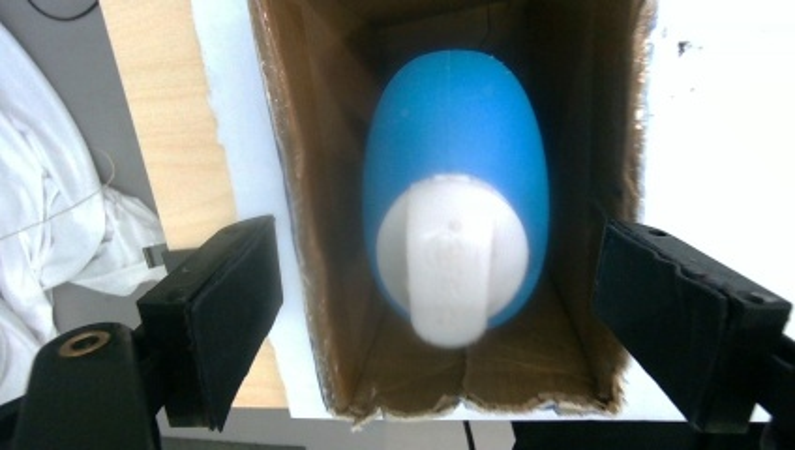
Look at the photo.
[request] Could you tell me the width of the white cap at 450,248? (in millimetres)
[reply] About 26 mm.
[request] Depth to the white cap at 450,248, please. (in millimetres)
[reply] About 67 mm.
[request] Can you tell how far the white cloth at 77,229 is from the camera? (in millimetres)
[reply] About 1071 mm.
